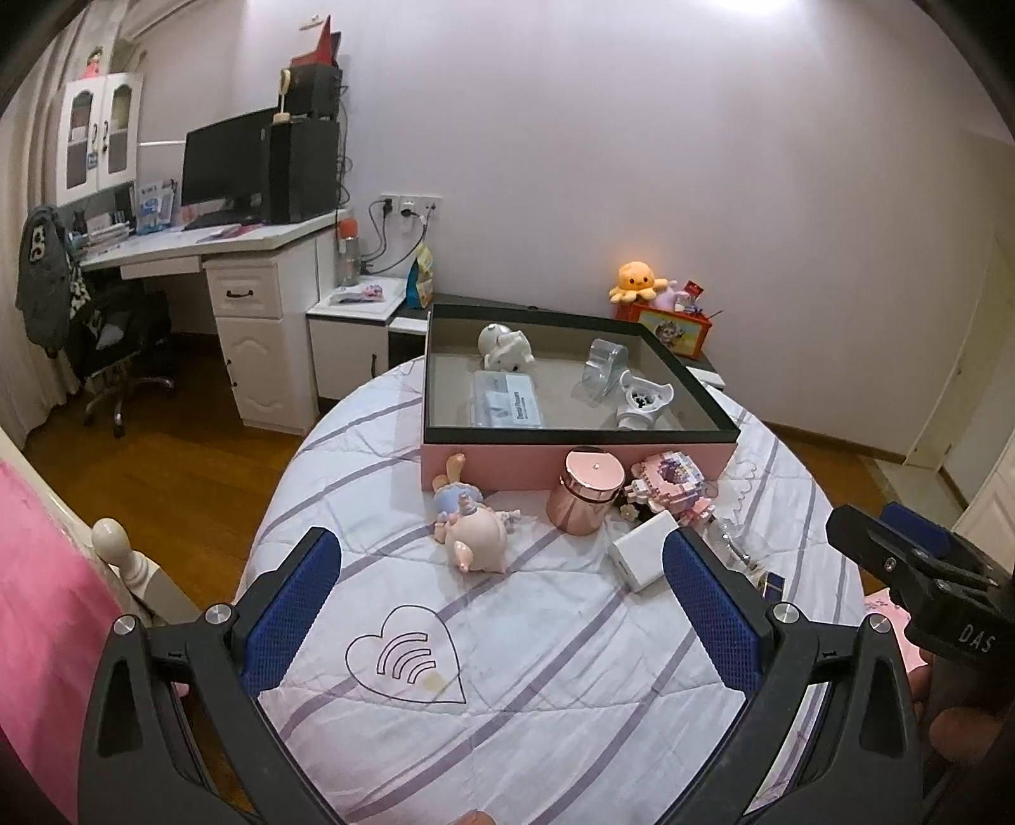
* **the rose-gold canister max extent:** 0.065m
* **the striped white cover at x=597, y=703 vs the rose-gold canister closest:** The striped white cover
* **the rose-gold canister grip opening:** 0.038m
